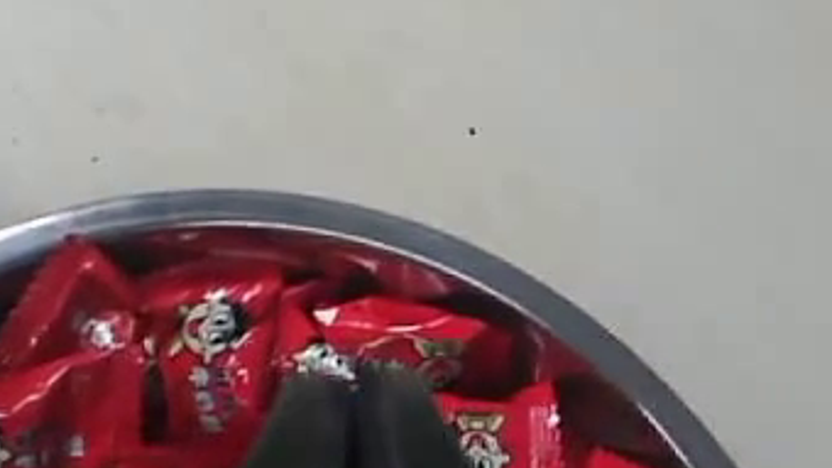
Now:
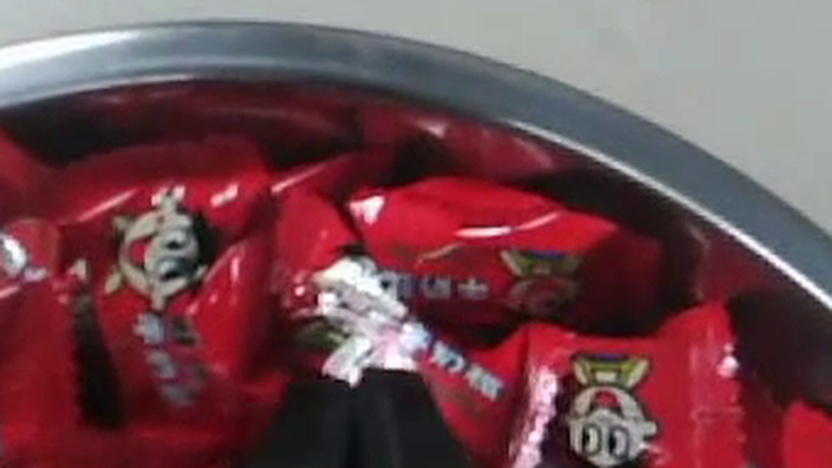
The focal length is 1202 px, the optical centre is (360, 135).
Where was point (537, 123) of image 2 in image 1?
[437, 260]
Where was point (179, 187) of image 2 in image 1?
[221, 288]
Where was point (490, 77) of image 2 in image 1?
[408, 230]
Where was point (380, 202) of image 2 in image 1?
[335, 311]
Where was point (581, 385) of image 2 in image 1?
[462, 431]
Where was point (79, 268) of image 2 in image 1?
[147, 342]
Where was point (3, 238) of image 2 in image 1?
[96, 324]
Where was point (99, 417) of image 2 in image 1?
[154, 441]
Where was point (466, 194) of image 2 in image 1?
[391, 306]
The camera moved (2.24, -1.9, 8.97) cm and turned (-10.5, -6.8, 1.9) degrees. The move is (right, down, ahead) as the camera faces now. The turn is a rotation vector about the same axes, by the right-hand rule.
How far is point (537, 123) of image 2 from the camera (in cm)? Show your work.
In image 1: (437, 260)
Lens distortion: small
Without the rotation = (437, 260) rotated by (10.5, 6.8, -1.9) degrees = (583, 34)
Disparity in y = 34 - 123 = -89 px
Pixels from centre = 34 - 135 = -101 px
Depth = (focal length · move down - pixels from centre · move ahead) / disparity = (1202 · (-1.9) - (-101) · 8.97) / (-89) = (-2283.8 - (-905.97)) / (-89) = -1377.83 / (-89) = 15.5 cm
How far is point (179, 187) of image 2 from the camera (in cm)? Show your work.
In image 1: (221, 288)
Lens distortion: small
Without the rotation = (221, 288) rotated by (10.5, 6.8, -1.9) degrees = (367, 68)
Disparity in x = 367 - 179 = 188 px
Pixels from centre = 367 - 360 = 7 px
Depth = (focal length · move right - pixels from centre · move ahead) / disparity = (1202 · 2.24 - 7 · 8.97) / 188 = (2692.48 - 62.79) / 188 = 2629.69 / 188 = 14.0 cm
